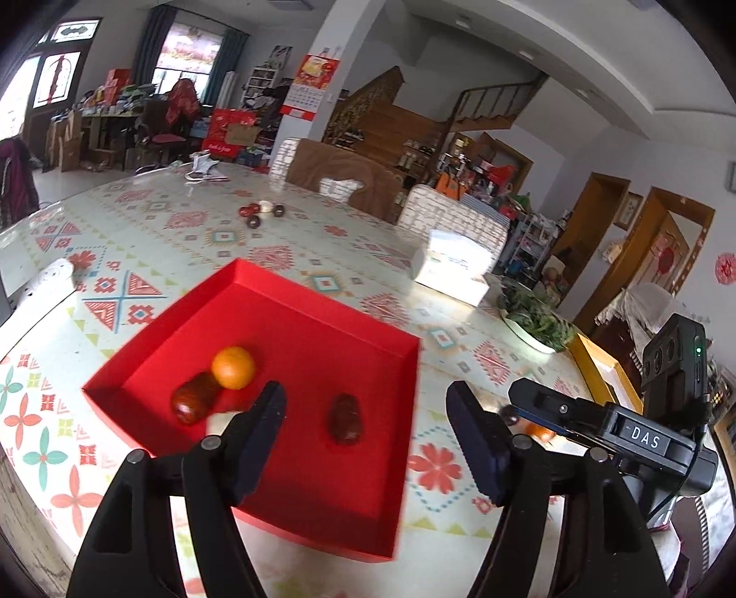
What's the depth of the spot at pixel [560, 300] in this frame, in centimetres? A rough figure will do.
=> 288 centimetres or so.
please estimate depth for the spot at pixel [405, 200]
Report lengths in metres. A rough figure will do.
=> Somewhere near 0.93 metres.
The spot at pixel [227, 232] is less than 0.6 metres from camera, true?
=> yes
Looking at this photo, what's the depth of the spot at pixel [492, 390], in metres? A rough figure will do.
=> That's 0.34 metres.
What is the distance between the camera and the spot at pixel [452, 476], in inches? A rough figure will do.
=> Around 9 inches.
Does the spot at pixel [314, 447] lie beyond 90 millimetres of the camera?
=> yes
